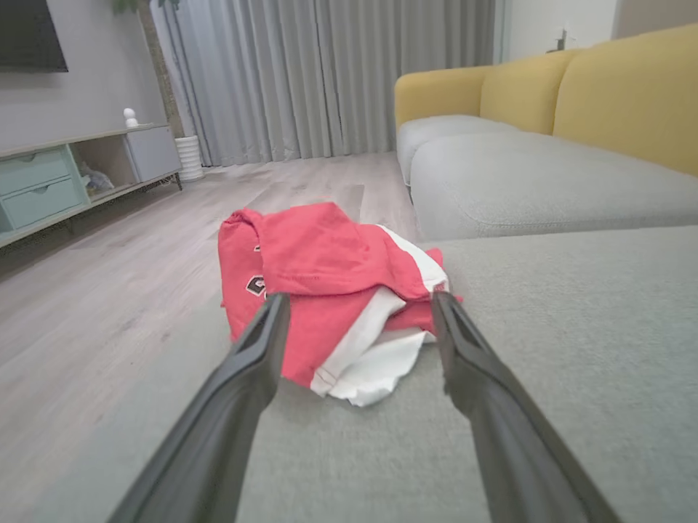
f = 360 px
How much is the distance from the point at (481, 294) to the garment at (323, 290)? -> 15.8 cm
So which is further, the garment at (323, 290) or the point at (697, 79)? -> the point at (697, 79)
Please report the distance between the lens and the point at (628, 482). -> 16.7 cm
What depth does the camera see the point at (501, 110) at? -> 210.3 cm
